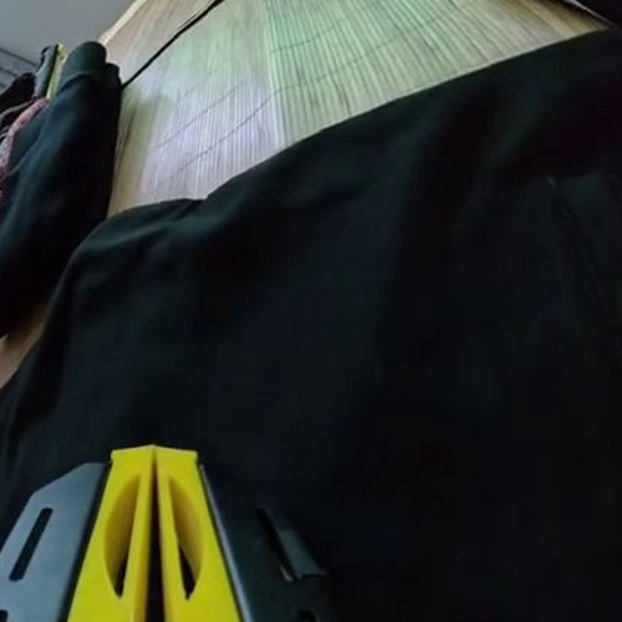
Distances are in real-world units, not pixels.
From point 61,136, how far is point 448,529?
1.537 feet

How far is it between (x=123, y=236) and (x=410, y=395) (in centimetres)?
21.2

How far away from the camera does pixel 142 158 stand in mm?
391

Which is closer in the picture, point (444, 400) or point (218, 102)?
point (444, 400)

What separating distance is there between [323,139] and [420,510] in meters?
0.178

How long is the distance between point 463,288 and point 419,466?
0.060 m

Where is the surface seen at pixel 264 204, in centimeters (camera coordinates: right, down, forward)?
(-2.1, -5.4, 21.4)

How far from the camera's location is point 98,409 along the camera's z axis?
214 mm

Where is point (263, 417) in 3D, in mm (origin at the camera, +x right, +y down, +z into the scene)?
(-18, 41, 159)

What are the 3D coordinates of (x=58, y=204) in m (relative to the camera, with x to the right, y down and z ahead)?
(-0.217, -0.115, 0.341)

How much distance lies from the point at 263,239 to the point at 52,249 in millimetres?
267

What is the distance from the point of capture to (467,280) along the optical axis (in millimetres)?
143

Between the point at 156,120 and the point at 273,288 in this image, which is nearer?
the point at 273,288

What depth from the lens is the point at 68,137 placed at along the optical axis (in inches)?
14.92

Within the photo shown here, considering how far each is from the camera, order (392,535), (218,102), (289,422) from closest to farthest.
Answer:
1. (392,535)
2. (289,422)
3. (218,102)

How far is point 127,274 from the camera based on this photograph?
0.800 feet

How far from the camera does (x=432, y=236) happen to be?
15.8 centimetres

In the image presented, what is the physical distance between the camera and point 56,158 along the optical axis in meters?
0.361

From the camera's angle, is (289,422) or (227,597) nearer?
(227,597)

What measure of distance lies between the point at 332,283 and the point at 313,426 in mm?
58

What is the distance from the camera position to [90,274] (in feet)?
0.861

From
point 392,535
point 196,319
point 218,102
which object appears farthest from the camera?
point 218,102

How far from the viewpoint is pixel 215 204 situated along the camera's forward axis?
0.238m
